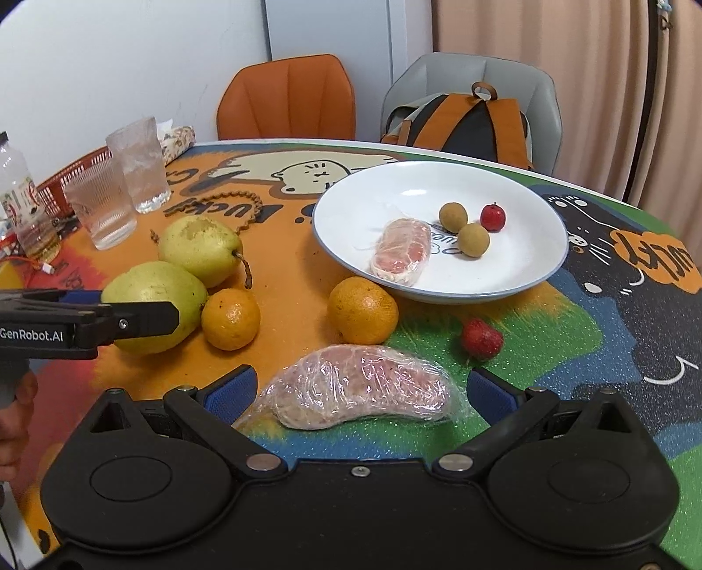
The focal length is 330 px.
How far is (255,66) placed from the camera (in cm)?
93.8

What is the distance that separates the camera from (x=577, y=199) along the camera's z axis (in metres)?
0.351

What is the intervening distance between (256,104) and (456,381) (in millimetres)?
1134

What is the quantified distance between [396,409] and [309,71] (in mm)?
1128

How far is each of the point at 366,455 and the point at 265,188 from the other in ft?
1.151

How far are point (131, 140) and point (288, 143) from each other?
0.295 metres

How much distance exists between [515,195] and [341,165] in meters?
0.246

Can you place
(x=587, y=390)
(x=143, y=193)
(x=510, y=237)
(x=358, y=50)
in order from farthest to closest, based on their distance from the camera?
(x=358, y=50)
(x=143, y=193)
(x=510, y=237)
(x=587, y=390)

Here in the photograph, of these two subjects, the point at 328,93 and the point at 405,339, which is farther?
the point at 328,93

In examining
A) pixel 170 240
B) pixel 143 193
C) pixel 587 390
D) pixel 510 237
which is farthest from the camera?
pixel 143 193

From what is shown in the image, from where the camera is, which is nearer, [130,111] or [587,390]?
[587,390]

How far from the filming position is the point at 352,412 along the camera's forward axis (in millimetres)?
160

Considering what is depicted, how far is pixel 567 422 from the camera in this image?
0.075 m

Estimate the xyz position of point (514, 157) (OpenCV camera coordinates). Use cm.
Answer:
(32.1, -27.5, 59.2)

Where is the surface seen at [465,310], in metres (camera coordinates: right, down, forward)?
(0.074, 0.015, 0.223)

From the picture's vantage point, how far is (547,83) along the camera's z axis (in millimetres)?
580

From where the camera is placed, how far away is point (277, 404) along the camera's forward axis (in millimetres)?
160

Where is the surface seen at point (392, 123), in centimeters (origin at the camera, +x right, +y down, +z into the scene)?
(8.2, -42.2, 75.6)

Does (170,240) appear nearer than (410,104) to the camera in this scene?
Yes

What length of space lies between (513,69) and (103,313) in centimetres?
92.5

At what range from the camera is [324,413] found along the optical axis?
0.156 meters

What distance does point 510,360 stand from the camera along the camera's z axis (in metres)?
0.189

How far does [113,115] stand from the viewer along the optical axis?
60.3cm
